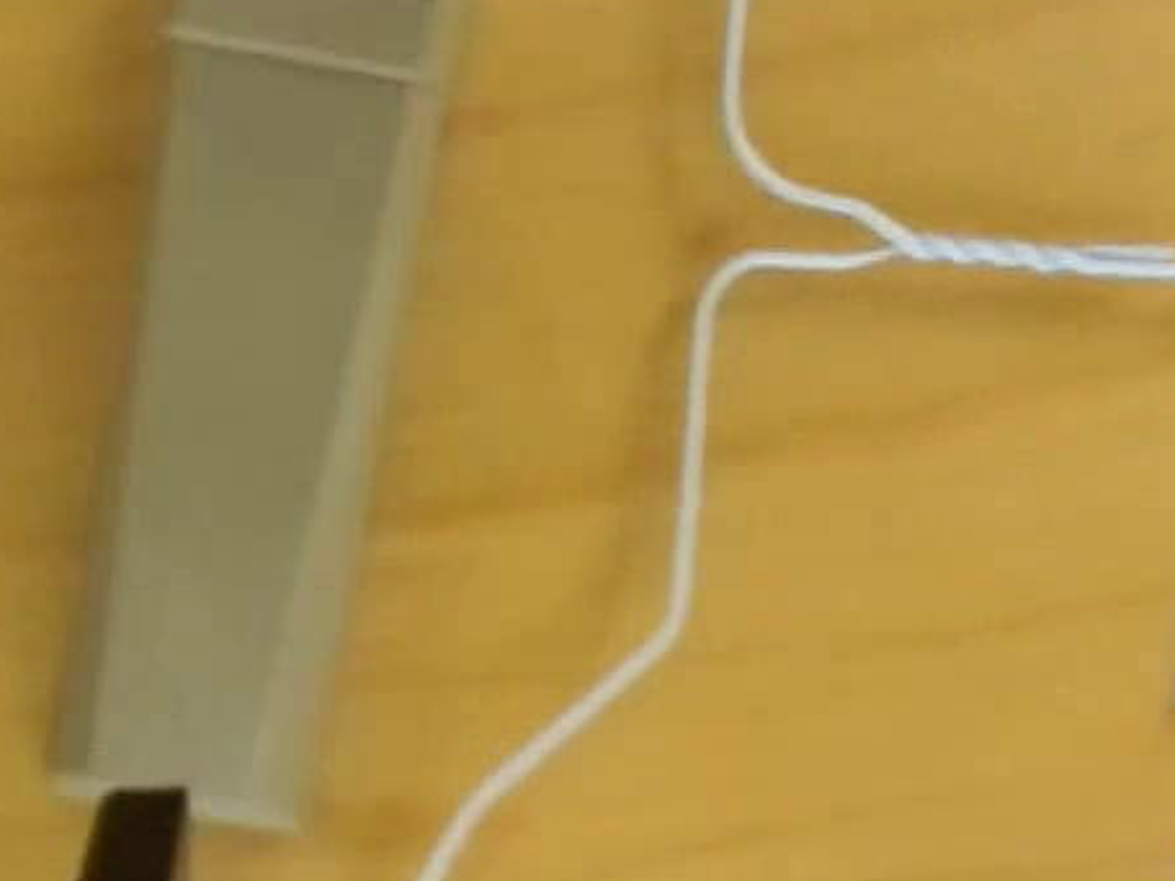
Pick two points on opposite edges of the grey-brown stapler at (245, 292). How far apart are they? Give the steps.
Real size: about 3.4 cm
Edge pixels: (140, 277), (394, 315)
Size in pixels = sqrt((394 - 140)^2 + (315 - 277)^2) = 257 px
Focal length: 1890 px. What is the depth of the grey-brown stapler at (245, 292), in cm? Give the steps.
Depth = focal length * real size / size in pixels = 1890 * 3.4 / 257 = 25.0 cm
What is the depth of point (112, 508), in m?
0.255
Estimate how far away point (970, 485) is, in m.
0.269
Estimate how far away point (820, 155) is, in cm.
26.3
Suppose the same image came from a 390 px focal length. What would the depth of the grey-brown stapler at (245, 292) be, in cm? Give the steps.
Depth = focal length * real size / size in pixels = 390 * 3.4 / 257 = 5.2 cm
